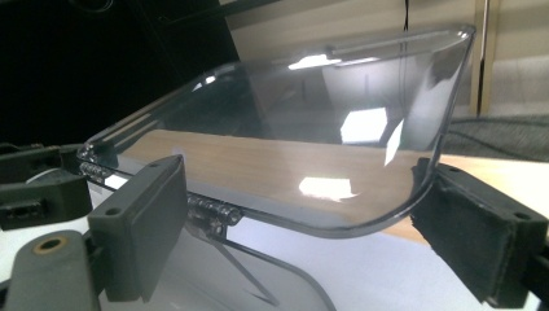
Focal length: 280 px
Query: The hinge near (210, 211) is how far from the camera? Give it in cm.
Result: 9.1 centimeters
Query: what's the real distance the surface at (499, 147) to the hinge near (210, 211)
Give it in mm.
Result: 1295 millimeters
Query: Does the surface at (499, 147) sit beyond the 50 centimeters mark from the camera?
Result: Yes
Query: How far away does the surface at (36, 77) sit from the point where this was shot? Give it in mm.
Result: 1036 millimeters
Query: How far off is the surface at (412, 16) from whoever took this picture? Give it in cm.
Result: 103.0 centimeters
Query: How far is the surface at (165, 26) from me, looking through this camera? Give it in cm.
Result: 121.9 centimeters
